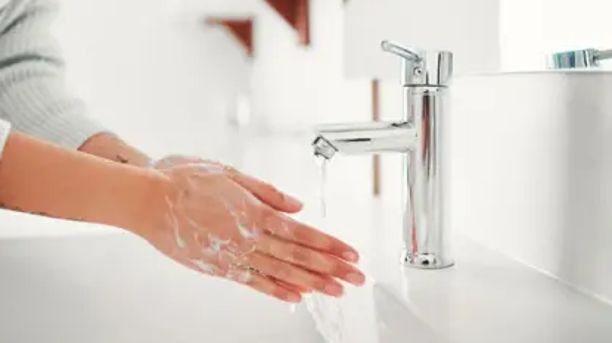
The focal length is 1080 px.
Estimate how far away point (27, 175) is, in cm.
77.6
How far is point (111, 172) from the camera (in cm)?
79.0
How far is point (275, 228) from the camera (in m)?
0.796
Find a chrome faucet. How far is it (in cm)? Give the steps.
Location: (416, 153)
Edges: (395, 44), (428, 268)
Size in the image = sqrt((428 - 395)^2 + (268 - 44)^2) = 226 px
Actual size ≈ 18.5 cm
Distance = focal length * actual size / size in the image = 1080 * 18.5 / 226 = 88.4 cm
